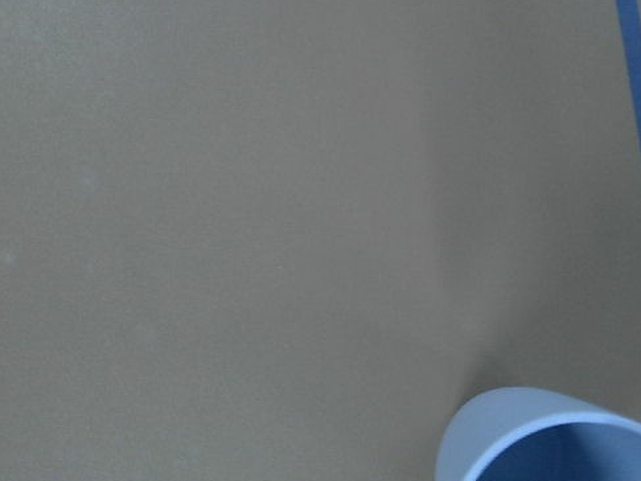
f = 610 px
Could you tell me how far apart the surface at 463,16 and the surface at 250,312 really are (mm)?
171

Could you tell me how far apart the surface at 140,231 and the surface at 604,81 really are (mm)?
228

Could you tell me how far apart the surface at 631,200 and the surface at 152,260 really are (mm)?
223

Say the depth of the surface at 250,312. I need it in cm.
28.8

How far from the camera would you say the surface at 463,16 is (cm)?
28.4

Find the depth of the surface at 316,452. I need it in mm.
283

